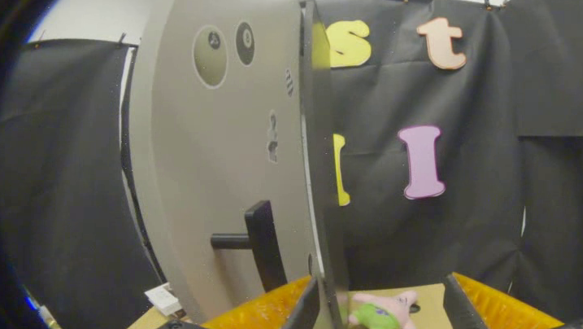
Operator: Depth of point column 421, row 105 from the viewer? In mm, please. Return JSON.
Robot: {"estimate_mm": 871}
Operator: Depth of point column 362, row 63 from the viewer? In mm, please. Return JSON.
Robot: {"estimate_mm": 922}
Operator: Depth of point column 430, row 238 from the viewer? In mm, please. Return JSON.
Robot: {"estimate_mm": 893}
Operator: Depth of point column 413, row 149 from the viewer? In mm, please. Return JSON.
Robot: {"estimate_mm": 887}
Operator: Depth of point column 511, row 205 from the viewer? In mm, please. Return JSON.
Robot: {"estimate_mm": 758}
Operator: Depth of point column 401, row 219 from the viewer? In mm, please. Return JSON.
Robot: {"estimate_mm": 921}
